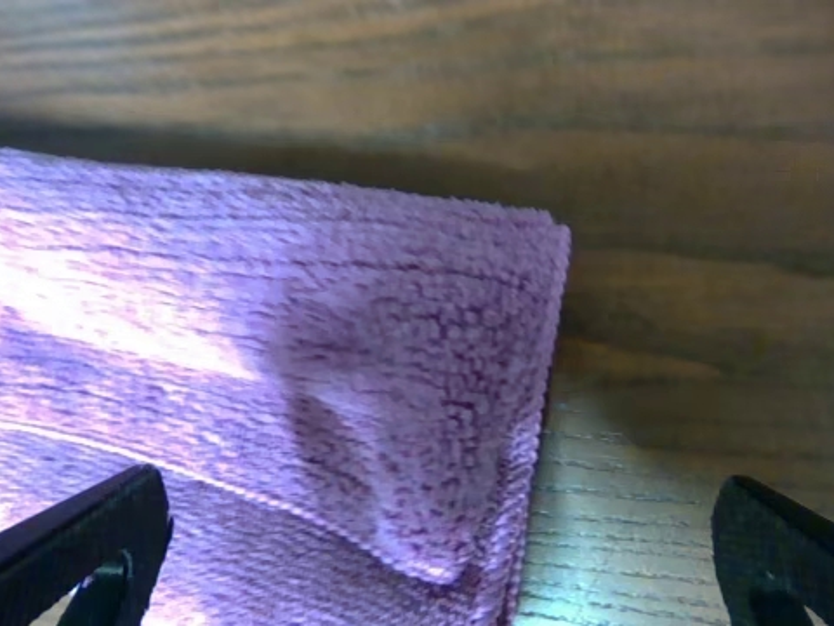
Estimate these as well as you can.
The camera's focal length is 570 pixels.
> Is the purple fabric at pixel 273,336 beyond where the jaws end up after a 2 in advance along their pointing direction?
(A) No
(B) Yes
(A) No
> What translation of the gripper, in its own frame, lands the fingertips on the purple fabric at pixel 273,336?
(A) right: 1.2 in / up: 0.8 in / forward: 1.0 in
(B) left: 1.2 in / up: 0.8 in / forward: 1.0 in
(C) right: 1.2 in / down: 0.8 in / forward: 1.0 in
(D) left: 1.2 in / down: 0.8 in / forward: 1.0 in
(B) left: 1.2 in / up: 0.8 in / forward: 1.0 in
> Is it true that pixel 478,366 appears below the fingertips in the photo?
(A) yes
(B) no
(B) no
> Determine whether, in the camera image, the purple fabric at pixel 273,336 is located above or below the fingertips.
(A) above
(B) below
(A) above
